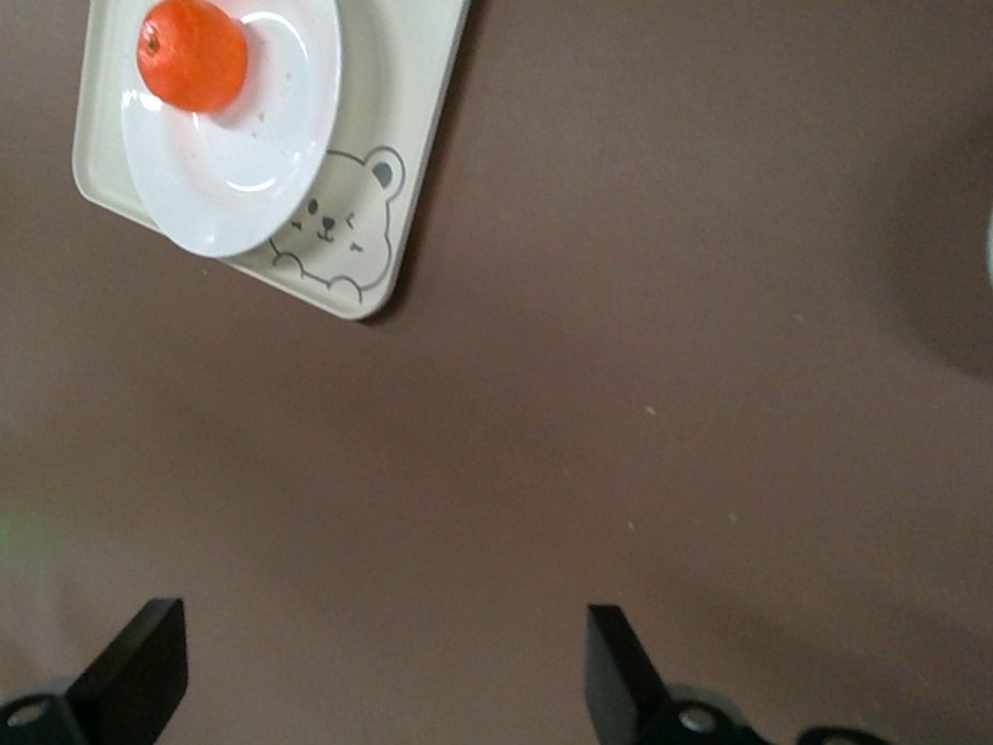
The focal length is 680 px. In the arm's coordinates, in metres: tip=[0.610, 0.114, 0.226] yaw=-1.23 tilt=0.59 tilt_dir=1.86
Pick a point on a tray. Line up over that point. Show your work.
Tray: pixel (406, 142)
Where the gripper would land: (653, 452)
Offset right in the image ≈ -0.153 m
Offset up in the image ≈ 0.178 m
Image right, in the arm's axes = (cos(yaw), sin(yaw)) = (cos(-1.23), sin(-1.23)) = (0.334, -0.942)
Image up, in the arm's axes = (-sin(yaw), cos(yaw)) = (0.942, 0.334)
Move = offset right · image right + offset up · image up = -0.153 · (0.334, -0.942) + 0.178 · (0.942, 0.334) = (0.117, 0.204) m
New position = tip + move = (0.610, 0.114) + (0.117, 0.204) = (0.727, 0.318) m
Distance to move = √(0.117² + 0.204²) = 0.235 m
Lined up to begin with (within 0.02 m)? 0.235 ≥ 0.02, so no
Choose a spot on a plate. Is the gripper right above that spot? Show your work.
Plate: pixel (267, 135)
Where the gripper would land: (653, 452)
Offset right in the image ≈ -0.274 m
Offset up in the image ≈ 0.201 m
Image right, in the arm's axes = (cos(yaw), sin(yaw)) = (cos(-1.23), sin(-1.23)) = (0.334, -0.942)
Image up, in the arm's axes = (-sin(yaw), cos(yaw)) = (0.942, 0.334)
Move = offset right · image right + offset up · image up = -0.274 · (0.334, -0.942) + 0.201 · (0.942, 0.334) = (0.098, 0.325) m
New position = tip + move = (0.610, 0.114) + (0.098, 0.325) = (0.708, 0.439) m
Distance to move = √(0.098² + 0.325²) = 0.339 m
Lined up (within 0.02 m)? 0.339 ≥ 0.02, so no
